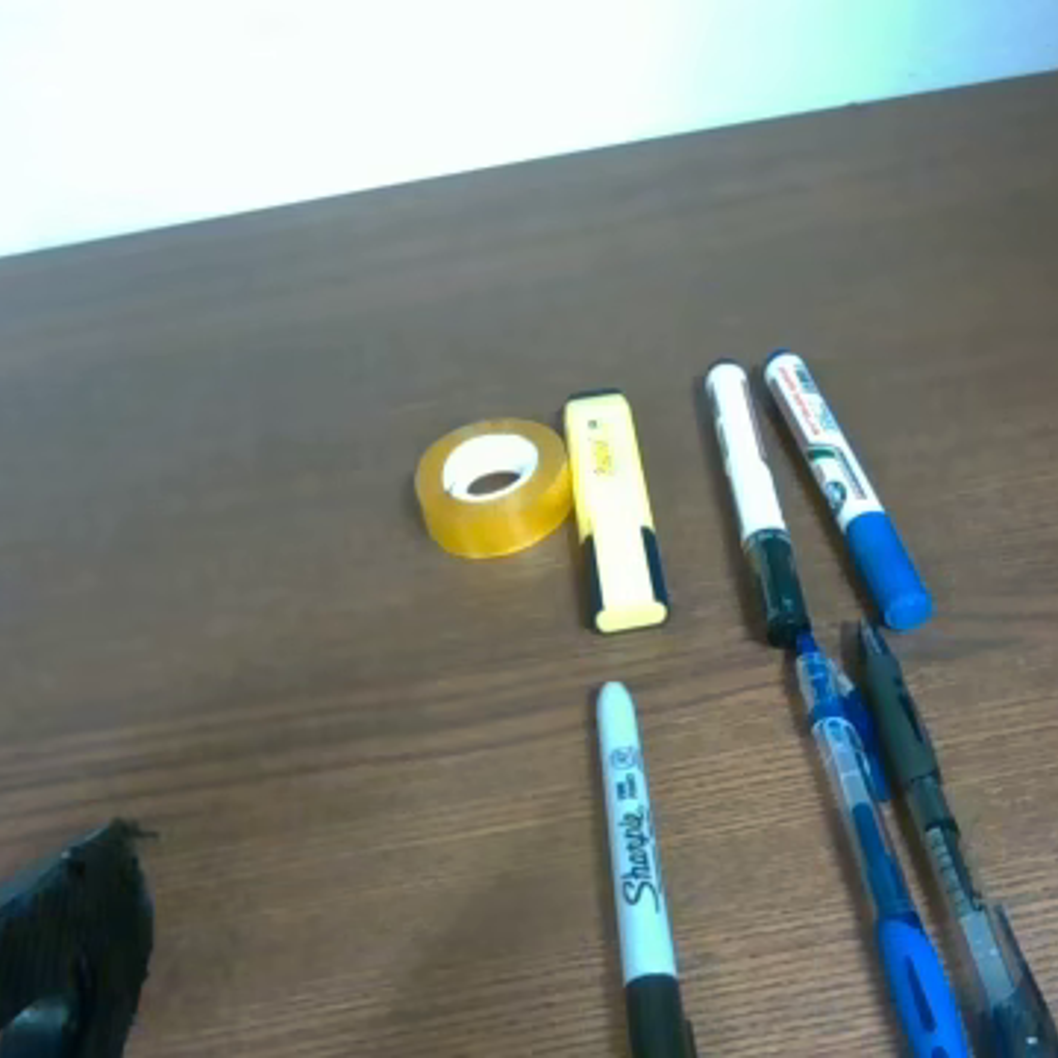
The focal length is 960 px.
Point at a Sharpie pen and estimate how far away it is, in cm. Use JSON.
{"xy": [648, 959], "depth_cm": 21.7}
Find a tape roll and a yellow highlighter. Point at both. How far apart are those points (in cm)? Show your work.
Tape roll: at (492, 468), depth ≈ 34.9 cm
Yellow highlighter: at (603, 442), depth ≈ 35.0 cm
Offset across the image ≈ 4.2 cm
Depth offset = 35.0 − 34.9 = 0.1 cm
Straight-line distance = √(offset across the image² + depth offset²) = √(4.2² + 0.1²) = 4.2 cm
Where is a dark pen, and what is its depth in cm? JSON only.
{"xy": [897, 715], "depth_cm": 25.8}
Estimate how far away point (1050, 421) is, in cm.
35.2
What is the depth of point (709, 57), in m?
0.566
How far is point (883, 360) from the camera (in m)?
0.392
